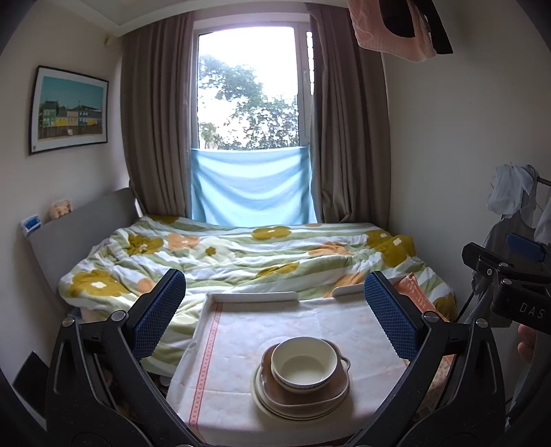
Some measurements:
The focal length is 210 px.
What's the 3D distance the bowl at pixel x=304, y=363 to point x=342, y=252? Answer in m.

0.910 meters

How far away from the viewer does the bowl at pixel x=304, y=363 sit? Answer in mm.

328 millimeters

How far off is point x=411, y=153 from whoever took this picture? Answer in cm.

119.3 centimeters

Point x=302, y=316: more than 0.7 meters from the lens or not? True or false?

false

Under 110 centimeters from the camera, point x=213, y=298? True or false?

true

